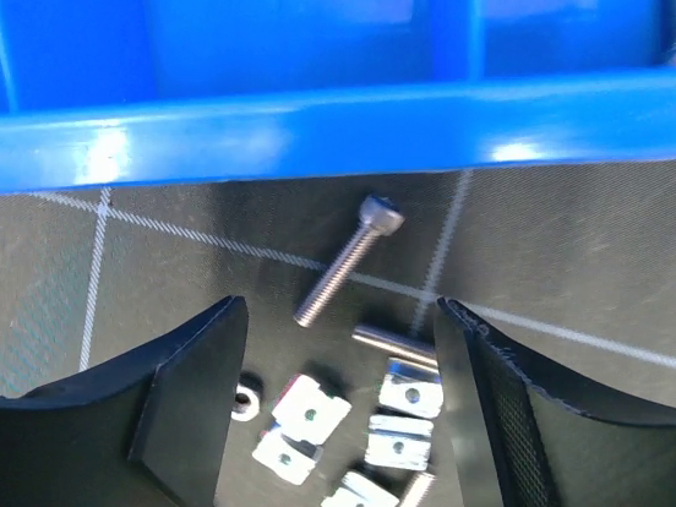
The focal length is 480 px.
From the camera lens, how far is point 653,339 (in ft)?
0.50

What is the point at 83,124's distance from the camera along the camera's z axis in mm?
62

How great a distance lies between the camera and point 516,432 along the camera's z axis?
0.252ft

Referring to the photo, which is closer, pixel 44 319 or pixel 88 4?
pixel 88 4

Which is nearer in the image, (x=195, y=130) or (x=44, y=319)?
(x=195, y=130)

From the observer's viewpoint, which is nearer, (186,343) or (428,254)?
(186,343)

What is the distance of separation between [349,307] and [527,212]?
0.06m

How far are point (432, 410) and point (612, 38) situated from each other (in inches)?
4.88

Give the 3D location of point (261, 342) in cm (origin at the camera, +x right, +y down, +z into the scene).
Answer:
(-2.6, 3.0, 16.4)

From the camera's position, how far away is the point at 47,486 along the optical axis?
0.190 feet

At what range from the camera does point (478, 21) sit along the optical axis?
77 mm

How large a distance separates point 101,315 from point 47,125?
0.394ft

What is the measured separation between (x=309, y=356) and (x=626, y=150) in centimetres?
12.4

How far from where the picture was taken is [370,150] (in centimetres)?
6.2

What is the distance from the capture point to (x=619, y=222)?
0.14 m

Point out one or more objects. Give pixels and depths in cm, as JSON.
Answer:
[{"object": "screw", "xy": [348, 261], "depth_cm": 15.2}, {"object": "tray wall", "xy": [321, 125], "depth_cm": 6.1}]

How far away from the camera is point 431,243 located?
0.15 metres

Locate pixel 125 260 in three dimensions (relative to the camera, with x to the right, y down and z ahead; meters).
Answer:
(-0.071, 0.002, 0.161)
